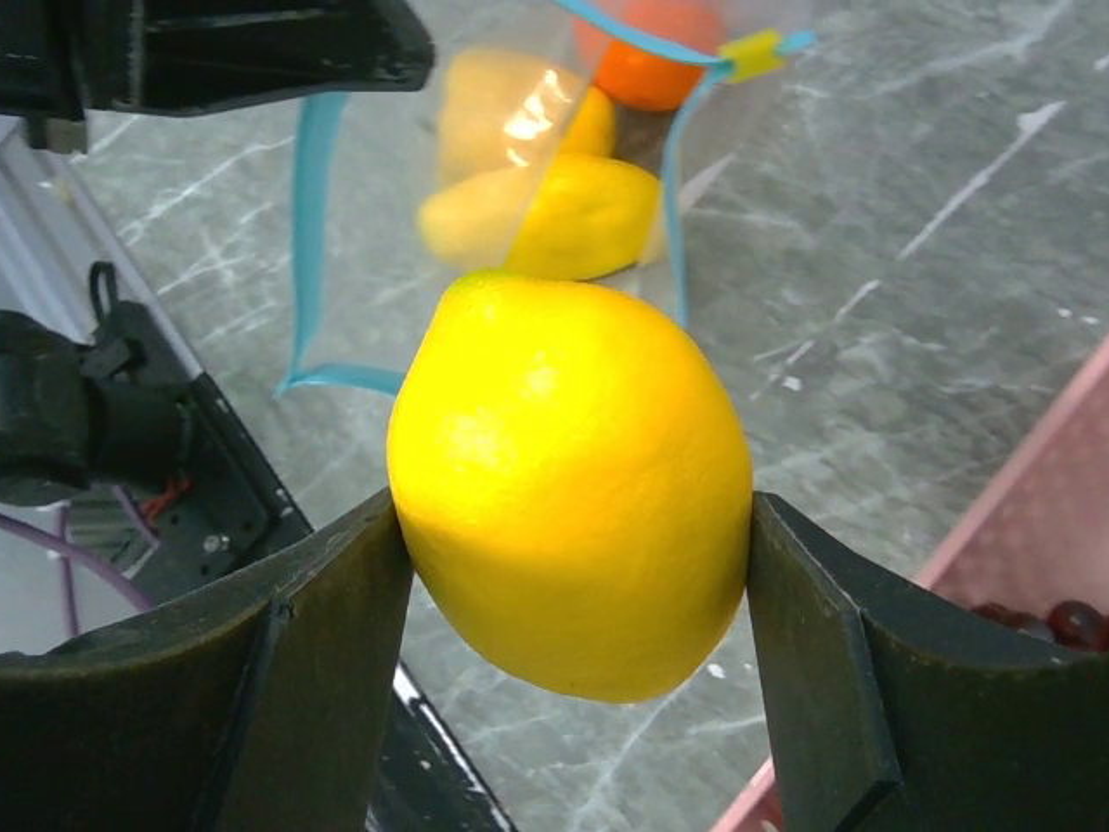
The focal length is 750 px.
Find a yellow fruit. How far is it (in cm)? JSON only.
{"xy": [567, 451], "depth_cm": 11.6}
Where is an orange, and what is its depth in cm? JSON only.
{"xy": [648, 82], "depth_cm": 36.6}
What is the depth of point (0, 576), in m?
0.515
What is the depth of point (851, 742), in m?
0.080
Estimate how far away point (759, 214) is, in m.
0.379
